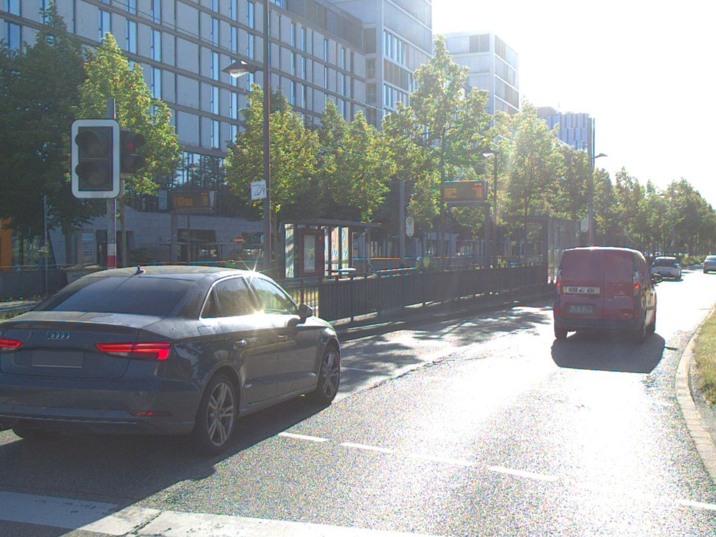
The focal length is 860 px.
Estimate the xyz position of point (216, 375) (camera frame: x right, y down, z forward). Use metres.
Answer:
(-1.08, 0.78, 6.68)

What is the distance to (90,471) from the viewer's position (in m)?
6.16

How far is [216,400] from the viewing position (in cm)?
667

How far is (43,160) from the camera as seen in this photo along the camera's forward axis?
138ft

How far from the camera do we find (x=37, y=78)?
40551mm

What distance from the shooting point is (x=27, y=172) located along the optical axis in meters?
40.6

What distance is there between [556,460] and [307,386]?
9.62 feet

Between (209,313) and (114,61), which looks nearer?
(209,313)

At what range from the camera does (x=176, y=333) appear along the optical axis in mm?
6216

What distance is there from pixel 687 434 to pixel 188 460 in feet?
14.8

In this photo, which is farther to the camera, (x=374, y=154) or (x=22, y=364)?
(x=374, y=154)

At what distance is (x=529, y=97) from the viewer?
33.4 metres

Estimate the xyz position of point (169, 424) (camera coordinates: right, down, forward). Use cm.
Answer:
(-128, 102, 597)

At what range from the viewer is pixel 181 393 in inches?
238

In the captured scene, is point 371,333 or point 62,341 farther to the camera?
point 371,333

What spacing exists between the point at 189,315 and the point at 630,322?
10963 mm

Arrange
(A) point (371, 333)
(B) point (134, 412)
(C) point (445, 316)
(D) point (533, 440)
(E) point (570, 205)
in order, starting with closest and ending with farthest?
1. (B) point (134, 412)
2. (D) point (533, 440)
3. (A) point (371, 333)
4. (C) point (445, 316)
5. (E) point (570, 205)

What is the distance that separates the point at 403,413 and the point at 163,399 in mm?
3422

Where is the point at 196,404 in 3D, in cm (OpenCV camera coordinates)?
(-119, 96, 644)

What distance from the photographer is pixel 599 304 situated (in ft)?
51.3

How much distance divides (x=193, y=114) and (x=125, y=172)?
6525 centimetres

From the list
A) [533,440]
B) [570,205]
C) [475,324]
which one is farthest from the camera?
[570,205]

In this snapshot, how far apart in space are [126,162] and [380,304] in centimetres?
880
